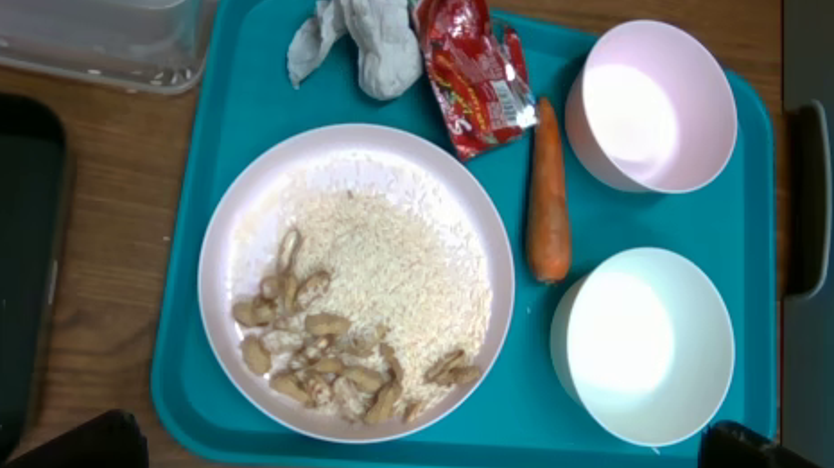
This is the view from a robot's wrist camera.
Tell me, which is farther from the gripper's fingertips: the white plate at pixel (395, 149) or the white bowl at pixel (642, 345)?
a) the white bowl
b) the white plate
a
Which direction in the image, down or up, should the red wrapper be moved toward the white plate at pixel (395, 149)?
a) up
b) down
b
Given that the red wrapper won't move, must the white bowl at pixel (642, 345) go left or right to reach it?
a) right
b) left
b
